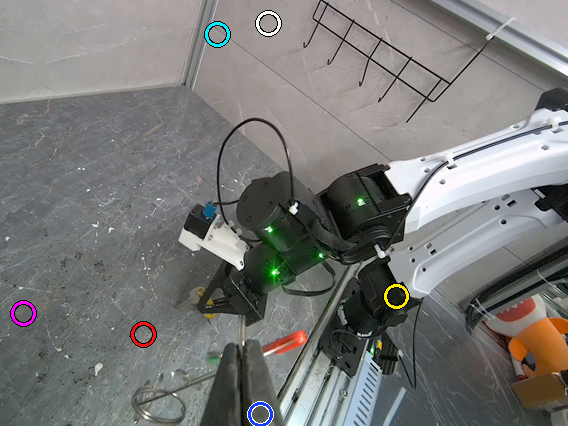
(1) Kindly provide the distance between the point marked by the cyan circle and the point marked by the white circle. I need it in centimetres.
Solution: About 18.0cm, straight-line.
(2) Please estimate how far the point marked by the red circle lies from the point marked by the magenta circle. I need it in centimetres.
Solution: Roughly 14.6cm in a straight line.
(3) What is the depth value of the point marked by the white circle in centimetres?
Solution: 74.8cm from the camera.
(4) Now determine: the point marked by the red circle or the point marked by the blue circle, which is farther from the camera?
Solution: The point marked by the red circle, I'd say.
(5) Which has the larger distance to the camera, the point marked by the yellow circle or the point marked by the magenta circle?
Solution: The point marked by the yellow circle is the farther one.
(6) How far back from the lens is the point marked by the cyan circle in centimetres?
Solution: Roughly 82.1cm.
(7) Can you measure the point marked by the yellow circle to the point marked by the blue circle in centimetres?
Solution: It comes to 44.2cm.
